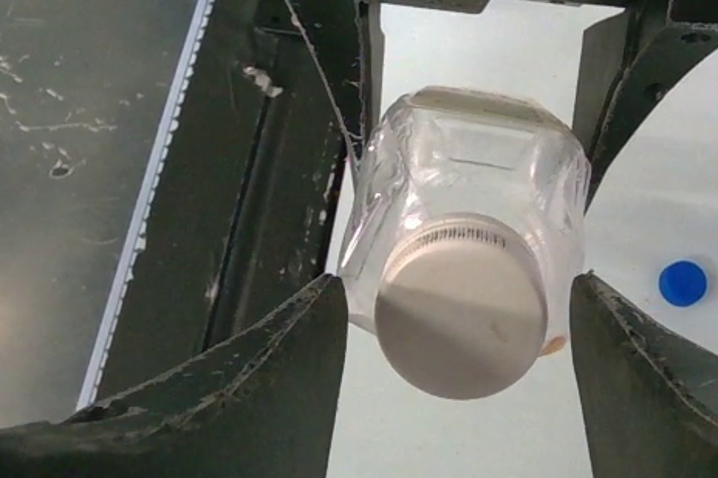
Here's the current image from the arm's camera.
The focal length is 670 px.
Operator: Sweeping a vertical line from the image's left edge toward its right, would it reach the white cap seen at (x=463, y=324) before the blue cap seen at (x=681, y=282)? Format: JSON
Robot: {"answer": "yes"}
Operator: After mirroring the image left-to-right, would the blue cap seen at (x=681, y=282) sit to the right or left of the white cap seen at (x=463, y=324)? Format: JSON
Robot: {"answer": "left"}
